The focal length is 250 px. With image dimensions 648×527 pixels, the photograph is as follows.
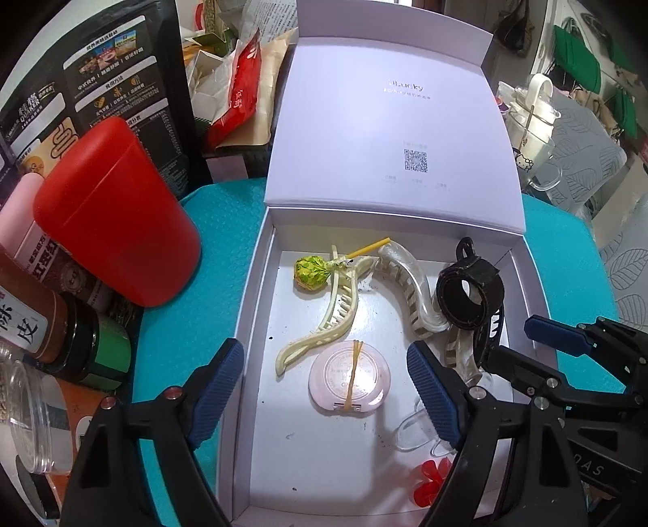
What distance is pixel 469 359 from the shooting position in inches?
5.51

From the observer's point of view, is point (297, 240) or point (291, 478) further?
point (297, 240)

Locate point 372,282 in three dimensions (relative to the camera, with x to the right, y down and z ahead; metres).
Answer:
(0.041, 0.006, 0.201)

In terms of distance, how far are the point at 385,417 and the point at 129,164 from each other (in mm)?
244

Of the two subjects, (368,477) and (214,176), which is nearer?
(368,477)

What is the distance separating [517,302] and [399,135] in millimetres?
174

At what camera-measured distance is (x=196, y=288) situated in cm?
20.1

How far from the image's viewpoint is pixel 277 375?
16.1cm

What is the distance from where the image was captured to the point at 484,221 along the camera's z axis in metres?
0.163

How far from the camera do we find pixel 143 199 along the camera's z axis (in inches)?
5.26

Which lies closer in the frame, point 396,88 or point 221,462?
point 221,462

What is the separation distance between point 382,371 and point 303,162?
0.158 metres

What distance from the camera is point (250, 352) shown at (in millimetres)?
146

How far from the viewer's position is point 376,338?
0.179 meters

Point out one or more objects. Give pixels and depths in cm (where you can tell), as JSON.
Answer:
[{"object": "pink round compact", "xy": [344, 381], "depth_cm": 15.4}, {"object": "red canister", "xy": [117, 211], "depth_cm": 11.6}, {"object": "black band", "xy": [469, 296]}, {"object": "green lollipop", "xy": [309, 273], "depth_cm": 17.9}, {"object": "red flower", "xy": [428, 487]}, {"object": "white box", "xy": [252, 308], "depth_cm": 15.1}]

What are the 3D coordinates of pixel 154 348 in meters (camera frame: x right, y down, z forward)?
(-0.148, 0.065, 0.175)

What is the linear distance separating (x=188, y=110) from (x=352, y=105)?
158mm

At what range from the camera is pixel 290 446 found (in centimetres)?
14.1
